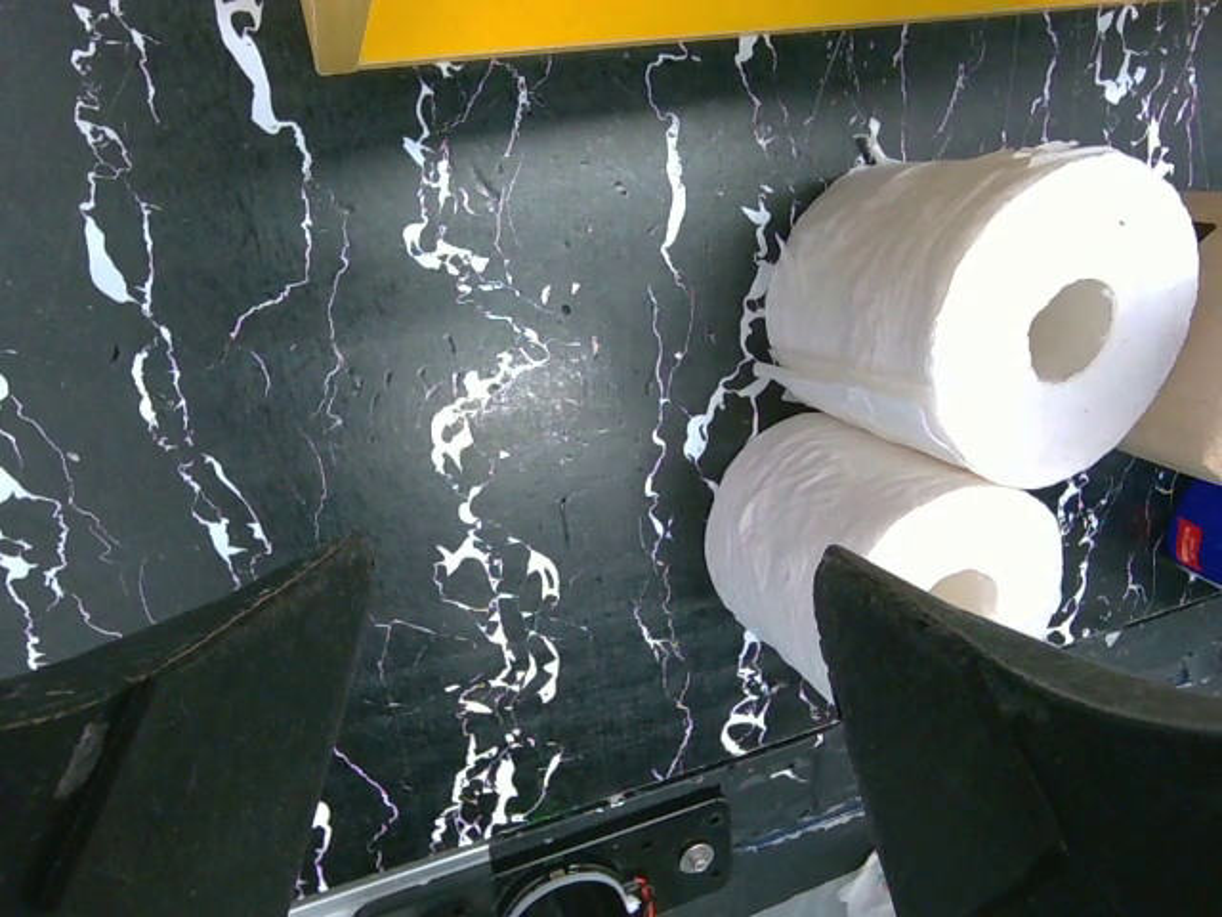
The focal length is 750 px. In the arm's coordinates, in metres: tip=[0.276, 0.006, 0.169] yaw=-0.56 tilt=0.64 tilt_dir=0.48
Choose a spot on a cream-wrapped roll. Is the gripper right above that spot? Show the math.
Cream-wrapped roll: at (812, 486)
Spot straight below the gripper: (454, 389)
Gap right in the image ~ 0.128 m
Gap up in the image ~ -0.037 m
Image right, in the arm's axes = (cos(yaw), sin(yaw)) = (cos(-0.56), sin(-0.56)) = (0.847, -0.531)
Image up, in the arm's axes = (-sin(yaw), cos(yaw)) = (0.531, 0.847)
Move = gap right * image right + gap up * image up = 0.128 * (0.847, -0.531) + (-0.037) * (0.531, 0.847) = (0.089, -0.099) m
Target = tip + move = (0.276, 0.006) + (0.089, -0.099) = (0.365, -0.093) m
Length of the move = sqrt(0.089**2 + (-0.099)**2) = 0.133 m
Lined up (within 0.02 m)? 0.133 >= 0.02, so no
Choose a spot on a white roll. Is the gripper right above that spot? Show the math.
White roll: at (986, 310)
Spot straight below the gripper: (454, 389)
Gap right in the image ~ 0.147 m
Gap up in the image ~ 0.037 m
Image right, in the arm's axes = (cos(yaw), sin(yaw)) = (cos(-0.56), sin(-0.56)) = (0.847, -0.531)
Image up, in the arm's axes = (-sin(yaw), cos(yaw)) = (0.531, 0.847)
Move = gap right * image right + gap up * image up = 0.147 * (0.847, -0.531) + 0.037 * (0.531, 0.847) = (0.144, -0.047) m
Target = tip + move = (0.276, 0.006) + (0.144, -0.047) = (0.420, -0.041) m
Length of the move = sqrt(0.144**2 + (-0.047)**2) = 0.151 m
Lined up (within 0.02 m)? 0.151 >= 0.02, so no
